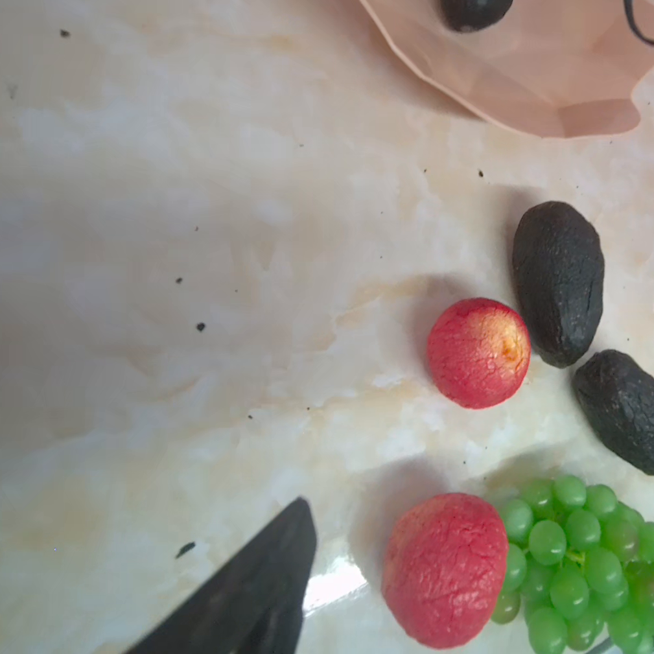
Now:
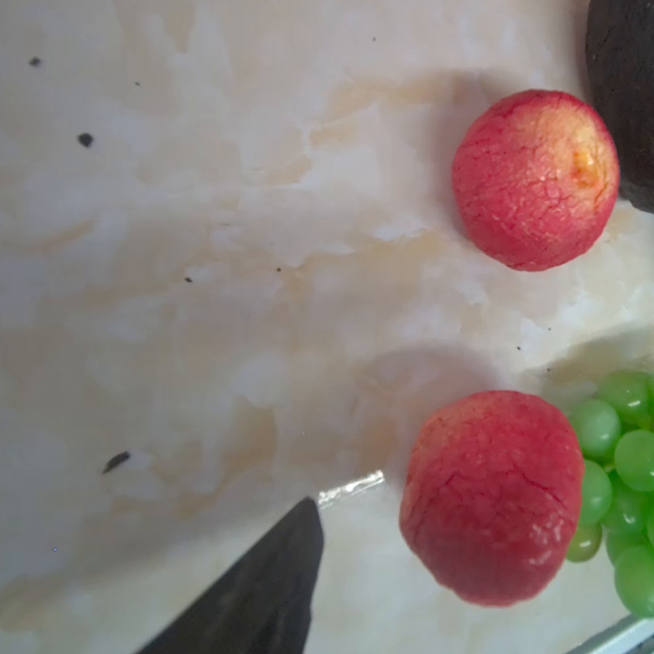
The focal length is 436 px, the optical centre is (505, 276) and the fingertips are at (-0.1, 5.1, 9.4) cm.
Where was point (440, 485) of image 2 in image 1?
[416, 557]
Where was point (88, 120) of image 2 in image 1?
[203, 314]
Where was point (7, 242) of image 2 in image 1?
[143, 393]
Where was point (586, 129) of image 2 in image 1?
[511, 326]
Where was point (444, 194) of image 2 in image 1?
[419, 353]
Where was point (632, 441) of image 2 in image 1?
[541, 528]
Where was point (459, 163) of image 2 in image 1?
[433, 340]
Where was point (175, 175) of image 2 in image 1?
[250, 348]
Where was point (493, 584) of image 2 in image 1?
[445, 629]
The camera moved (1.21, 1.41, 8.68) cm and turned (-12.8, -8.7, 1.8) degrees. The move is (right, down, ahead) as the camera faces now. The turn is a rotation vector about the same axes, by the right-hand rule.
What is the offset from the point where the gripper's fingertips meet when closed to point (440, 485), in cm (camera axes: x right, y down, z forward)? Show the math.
Match in image 1: (416, 557)
Lens distortion: small
Without the rotation = (416, 557) rotated by (12.8, 8.7, -1.8) degrees = (496, 433)
Shift in x = 496 − 440 = 56 px
Pixels from centre = 496 − 505 = -9 px
Depth = (focal length × move right − pixels from centre × move ahead) ÷ shift = (436 × 1.21 − (-9) × 8.68) ÷ 56 = (527.56 − (-78.12)) ÷ 56 = 605.68 ÷ 56 = 10.8 cm
Right of the camera ≈ -1.6 cm
Down from the camera ≈ 4.8 cm
Offset = (right, down, depth) − fingertips = (-1.6, 4.8, 10.8) − (-0.1, 5.1, 9.4) = (-1.5, -0.3, 1.4) cm
Would closing now pinch that exact spot? maybe
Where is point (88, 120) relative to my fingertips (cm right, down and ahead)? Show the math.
Match in image 1: (203, 314)
Lens distortion: small
Without the rotation = (203, 314) rotated by (12.8, 8.7, -1.8) degrees = (291, 225)
Shift in x = 291 − 88 = 203 px
Pixels from centre = 291 − 505 = -214 px
Depth = (focal length × move right − pixels from centre × move ahead) ÷ shift = (436 × 1.21 − (-214) × 8.68) ÷ 203 = (527.56 − (-1857.52)) ÷ 203 = 2385.08 ÷ 203 = 11.7 cm
Right of the camera ≈ -11.2 cm
Down from the camera ≈ -4.0 cm
Offset = (right, down, depth) − fingertips = (-11.2, -4.0, 11.7) − (-0.1, 5.1, 9.4) = (-11.1, -9.1, 2.3) cm
Would closing now pinch that exact spot? no
